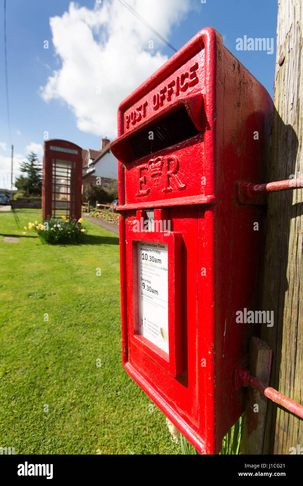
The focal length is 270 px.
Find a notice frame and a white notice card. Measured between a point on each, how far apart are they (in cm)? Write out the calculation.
Notice frame: pixel (173, 299), depth: about 32.8 cm
White notice card: pixel (153, 293), depth: about 39.2 cm
Gap across the image: about 2.5 cm
Depth gap = 39.2 - 32.8 = 6.4 cm
Distance = sqrt(gap across the image^2 + depth gap^2) = sqrt(2.5^2 + 6.4^2) = 6.9 cm
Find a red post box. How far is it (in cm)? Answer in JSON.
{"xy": [192, 231], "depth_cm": 31.3}
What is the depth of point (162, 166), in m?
0.353
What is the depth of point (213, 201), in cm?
28.3
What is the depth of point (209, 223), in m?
0.290
